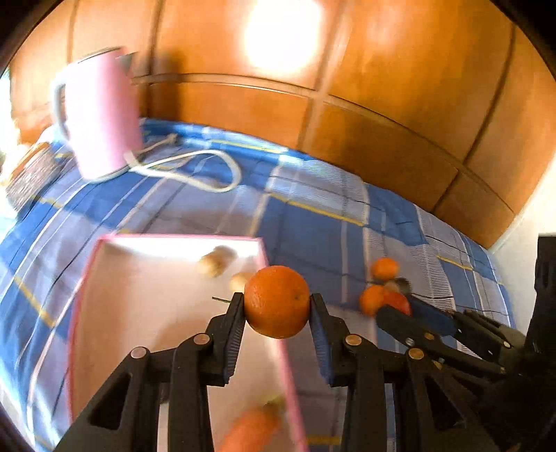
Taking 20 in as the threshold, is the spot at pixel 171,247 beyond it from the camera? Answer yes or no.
No.

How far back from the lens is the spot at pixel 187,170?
33.6 cm.

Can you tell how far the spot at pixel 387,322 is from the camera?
12.9 cm.

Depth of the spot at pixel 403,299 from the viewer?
15.6 cm.

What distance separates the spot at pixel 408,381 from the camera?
5.2 cm.

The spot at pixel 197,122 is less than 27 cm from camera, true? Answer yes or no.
No.

